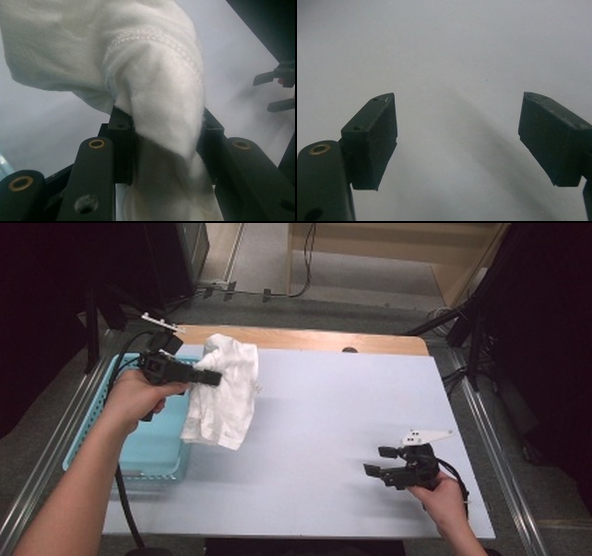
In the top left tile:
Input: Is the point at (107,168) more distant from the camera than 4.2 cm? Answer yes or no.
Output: Yes
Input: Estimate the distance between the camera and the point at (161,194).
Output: ~8.2 cm
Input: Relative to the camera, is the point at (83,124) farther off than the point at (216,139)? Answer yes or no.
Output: Yes
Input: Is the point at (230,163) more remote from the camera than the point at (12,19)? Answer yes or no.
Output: No
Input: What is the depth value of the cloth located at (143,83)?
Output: ~8.9 cm
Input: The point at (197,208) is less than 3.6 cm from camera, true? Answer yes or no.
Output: No
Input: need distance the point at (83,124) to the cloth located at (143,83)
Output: ~20.3 cm
